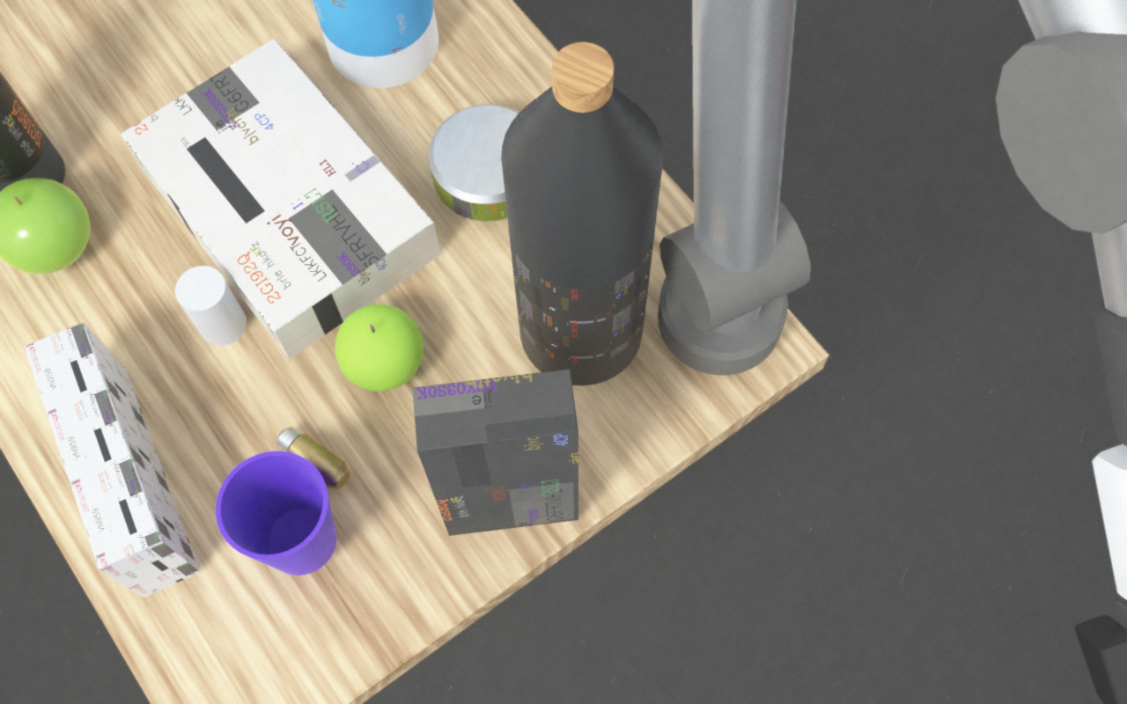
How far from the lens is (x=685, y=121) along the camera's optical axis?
190.6 cm

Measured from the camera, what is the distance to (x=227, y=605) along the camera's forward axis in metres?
0.816

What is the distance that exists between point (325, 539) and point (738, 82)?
1.235 feet

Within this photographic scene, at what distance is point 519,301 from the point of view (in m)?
0.805

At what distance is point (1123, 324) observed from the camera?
0.430 metres

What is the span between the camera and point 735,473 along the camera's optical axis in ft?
5.537

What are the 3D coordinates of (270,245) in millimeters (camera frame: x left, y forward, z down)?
(203, 863, -74)

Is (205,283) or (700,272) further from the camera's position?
(205,283)

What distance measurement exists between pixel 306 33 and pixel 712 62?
1.543ft

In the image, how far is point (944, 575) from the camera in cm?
163.1

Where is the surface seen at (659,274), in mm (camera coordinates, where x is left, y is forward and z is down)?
(-70, 907, -57)

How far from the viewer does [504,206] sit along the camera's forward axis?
90.4cm

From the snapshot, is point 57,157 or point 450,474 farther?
point 57,157

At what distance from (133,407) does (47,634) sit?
91.5 cm

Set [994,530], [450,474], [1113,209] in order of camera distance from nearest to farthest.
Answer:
1. [1113,209]
2. [450,474]
3. [994,530]

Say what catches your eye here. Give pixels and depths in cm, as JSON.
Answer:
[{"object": "box", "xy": [283, 196], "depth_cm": 87.8}]

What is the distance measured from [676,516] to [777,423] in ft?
0.634

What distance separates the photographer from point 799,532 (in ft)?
5.429
